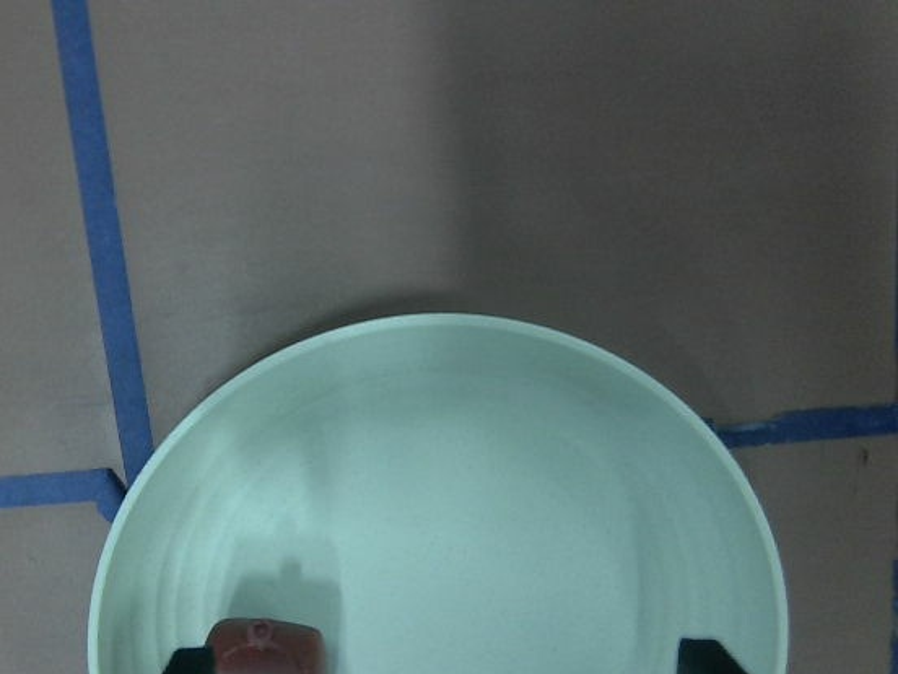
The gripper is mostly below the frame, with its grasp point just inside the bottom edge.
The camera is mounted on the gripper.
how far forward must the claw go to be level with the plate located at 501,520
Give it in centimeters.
Around 7.2 cm.
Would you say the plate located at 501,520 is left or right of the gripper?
Right.
